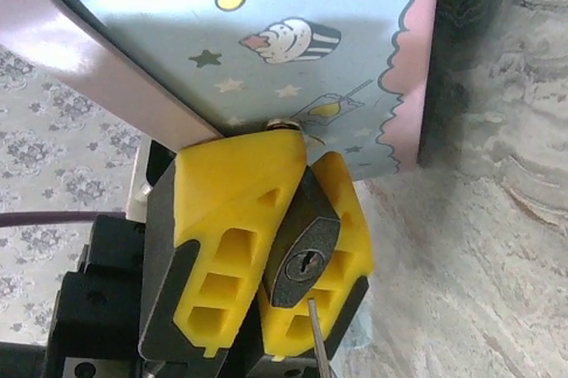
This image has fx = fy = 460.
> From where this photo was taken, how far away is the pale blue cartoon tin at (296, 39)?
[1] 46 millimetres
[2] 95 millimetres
[2] 95 millimetres
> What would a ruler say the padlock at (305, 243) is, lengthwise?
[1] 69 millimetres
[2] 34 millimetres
[2] 34 millimetres
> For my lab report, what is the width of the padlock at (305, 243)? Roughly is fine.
16 millimetres
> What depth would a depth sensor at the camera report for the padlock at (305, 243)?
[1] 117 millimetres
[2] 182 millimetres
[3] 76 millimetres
[1] 117 millimetres
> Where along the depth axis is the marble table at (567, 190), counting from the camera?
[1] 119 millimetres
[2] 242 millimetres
[1] 119 millimetres
